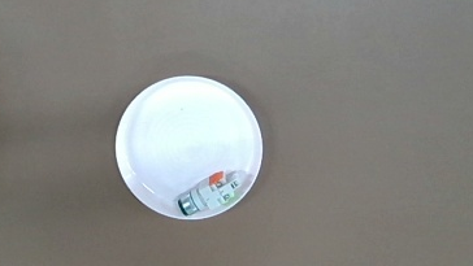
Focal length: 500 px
Width across the white plate at (190,145), please.

18.5cm wide.

what depth is the white plate at (190,145) at

The white plate at (190,145) sits about 64.0cm away.

